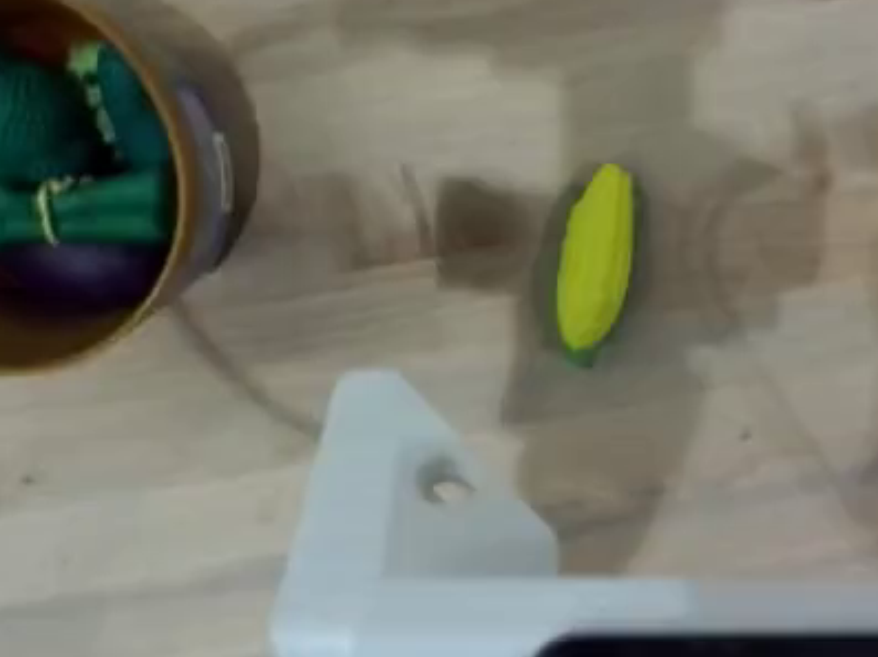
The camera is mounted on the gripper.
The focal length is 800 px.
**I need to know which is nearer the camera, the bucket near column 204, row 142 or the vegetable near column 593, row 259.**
The bucket is closer.

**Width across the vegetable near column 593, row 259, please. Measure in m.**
0.035 meters, roughly.

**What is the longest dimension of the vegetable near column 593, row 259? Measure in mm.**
around 100 millimeters

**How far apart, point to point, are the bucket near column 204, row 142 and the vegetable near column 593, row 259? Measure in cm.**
Approximately 17.2 centimeters.

